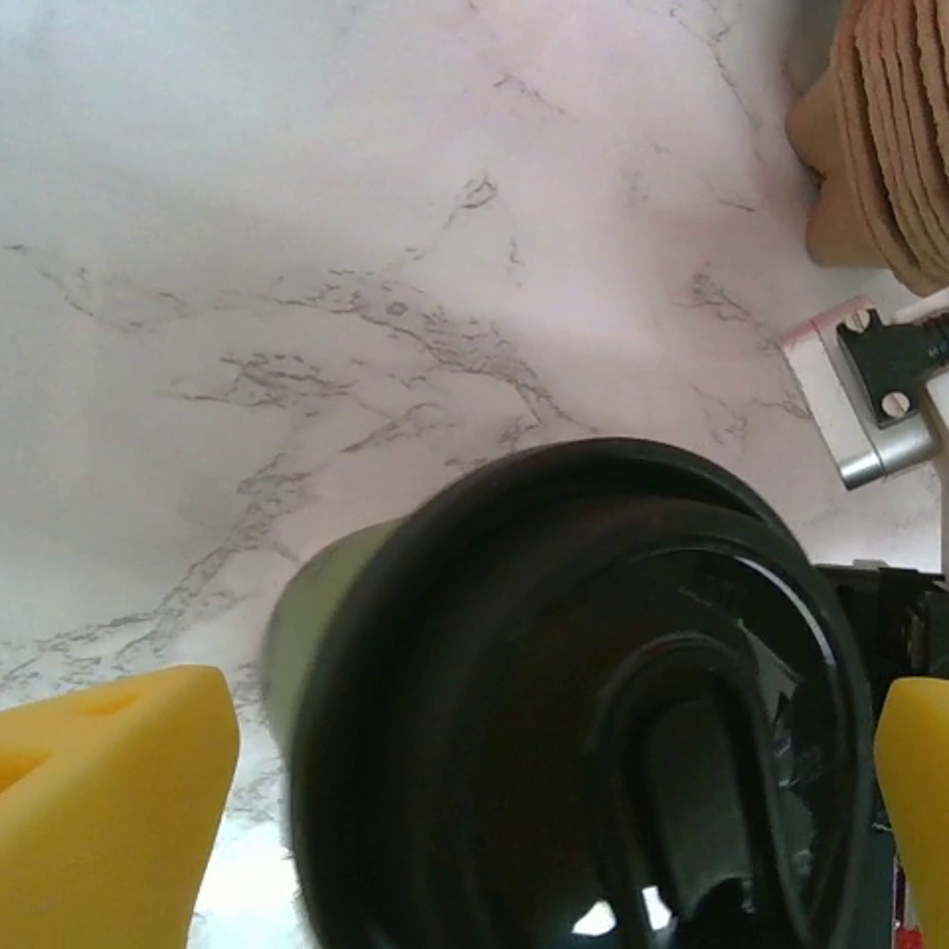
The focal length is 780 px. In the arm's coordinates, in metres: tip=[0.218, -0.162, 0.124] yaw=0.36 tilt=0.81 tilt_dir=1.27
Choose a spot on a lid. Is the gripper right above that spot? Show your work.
Lid: at (582, 730)
Spot straight below the gripper: (319, 626)
Error right in the picture ≈ -0.004 m
Error up in the picture ≈ 0.000 m
Picture right, in the arm's axes = (cos(yaw), sin(yaw)) = (cos(0.36), sin(0.36)) = (0.936, 0.352)
Picture up, in the arm's axes = (-sin(yaw), cos(yaw)) = (-0.352, 0.936)
Move = error right · picture right + error up · picture up = -0.004 · (0.936, 0.352) + 0.000 · (-0.352, 0.936) = (-0.004, -0.001) m
Target = tip + move = (0.218, -0.162) + (-0.004, -0.001) = (0.214, -0.163) m
Distance to move = √((-0.004)² + (-0.001)²) = 0.004 m
Lined up (within 0.02 m)? 0.004 < 0.02, so yes
